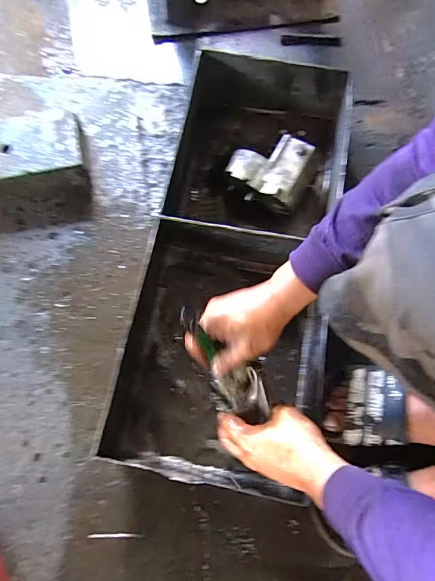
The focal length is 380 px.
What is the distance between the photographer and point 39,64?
184.1 cm

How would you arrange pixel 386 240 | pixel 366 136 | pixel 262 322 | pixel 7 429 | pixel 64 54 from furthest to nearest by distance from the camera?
pixel 64 54 → pixel 366 136 → pixel 7 429 → pixel 262 322 → pixel 386 240

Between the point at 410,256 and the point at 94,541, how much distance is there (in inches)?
23.02

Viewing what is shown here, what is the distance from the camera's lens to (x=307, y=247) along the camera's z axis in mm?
413

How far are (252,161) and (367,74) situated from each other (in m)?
0.384

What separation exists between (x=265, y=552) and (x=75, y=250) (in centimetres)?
57.2

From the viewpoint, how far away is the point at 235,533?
22.06 inches

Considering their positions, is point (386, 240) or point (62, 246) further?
point (62, 246)

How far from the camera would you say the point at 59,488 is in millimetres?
577

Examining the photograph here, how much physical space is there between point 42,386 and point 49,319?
0.111m

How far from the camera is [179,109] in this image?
2.600ft

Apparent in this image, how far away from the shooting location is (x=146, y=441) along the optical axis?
22.89 inches

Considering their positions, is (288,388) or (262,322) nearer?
(262,322)

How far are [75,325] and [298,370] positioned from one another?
0.381 metres

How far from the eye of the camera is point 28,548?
552 mm

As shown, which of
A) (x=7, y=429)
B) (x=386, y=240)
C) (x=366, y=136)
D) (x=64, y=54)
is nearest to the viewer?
(x=386, y=240)

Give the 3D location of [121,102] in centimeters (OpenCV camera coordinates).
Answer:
(-19.9, -38.8, 79.3)

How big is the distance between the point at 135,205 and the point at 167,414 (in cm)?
38.4

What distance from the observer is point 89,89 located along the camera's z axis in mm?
805

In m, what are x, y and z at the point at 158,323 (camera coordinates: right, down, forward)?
(-0.097, 0.054, 0.633)

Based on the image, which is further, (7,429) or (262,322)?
(7,429)

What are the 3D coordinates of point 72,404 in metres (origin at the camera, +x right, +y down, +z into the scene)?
(-0.231, 0.182, 0.613)

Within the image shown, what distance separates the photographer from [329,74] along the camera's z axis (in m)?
0.655
